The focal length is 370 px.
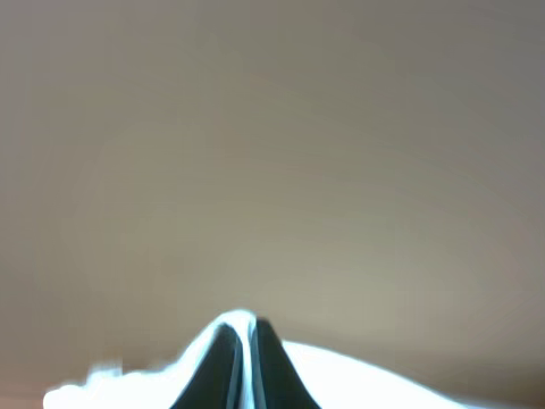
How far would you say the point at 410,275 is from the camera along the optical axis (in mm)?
494

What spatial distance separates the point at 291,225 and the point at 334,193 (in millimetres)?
59

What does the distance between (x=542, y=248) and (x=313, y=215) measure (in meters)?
0.32

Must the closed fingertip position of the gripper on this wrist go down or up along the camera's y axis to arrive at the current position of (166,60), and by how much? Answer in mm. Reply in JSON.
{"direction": "up", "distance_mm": 146}

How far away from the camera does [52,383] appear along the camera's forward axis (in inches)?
20.95

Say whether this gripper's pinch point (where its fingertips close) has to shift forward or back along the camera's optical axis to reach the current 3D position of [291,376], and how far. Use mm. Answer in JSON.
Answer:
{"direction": "back", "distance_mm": 30}

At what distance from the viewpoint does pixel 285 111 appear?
32.2 cm

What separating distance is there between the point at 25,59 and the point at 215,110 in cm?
14.8

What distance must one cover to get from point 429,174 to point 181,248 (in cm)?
27.7

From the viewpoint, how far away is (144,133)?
317 mm

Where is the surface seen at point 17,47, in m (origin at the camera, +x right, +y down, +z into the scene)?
(-0.189, -0.117, 0.260)

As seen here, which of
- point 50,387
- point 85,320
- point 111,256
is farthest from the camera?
point 50,387

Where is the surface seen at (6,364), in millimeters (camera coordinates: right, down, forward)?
(-372, 223, 488)

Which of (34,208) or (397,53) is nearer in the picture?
(397,53)

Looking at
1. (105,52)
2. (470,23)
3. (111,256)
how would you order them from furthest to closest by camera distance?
(111,256) > (470,23) > (105,52)

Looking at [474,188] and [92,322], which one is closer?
[474,188]

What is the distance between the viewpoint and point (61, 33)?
10.22 inches

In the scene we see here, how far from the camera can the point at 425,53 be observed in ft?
1.00

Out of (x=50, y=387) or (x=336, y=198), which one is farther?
(x=50, y=387)

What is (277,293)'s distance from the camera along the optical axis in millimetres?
477

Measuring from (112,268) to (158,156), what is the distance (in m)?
0.16

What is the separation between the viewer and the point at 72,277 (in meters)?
0.41

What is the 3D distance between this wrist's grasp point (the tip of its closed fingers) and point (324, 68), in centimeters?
25.7

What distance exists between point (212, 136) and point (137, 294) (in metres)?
0.24

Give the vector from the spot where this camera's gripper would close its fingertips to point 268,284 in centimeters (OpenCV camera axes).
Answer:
(0.1, 6.7, 37.1)

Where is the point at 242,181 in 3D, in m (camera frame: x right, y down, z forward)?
(-0.030, -0.023, 0.364)

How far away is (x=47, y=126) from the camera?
0.30 metres
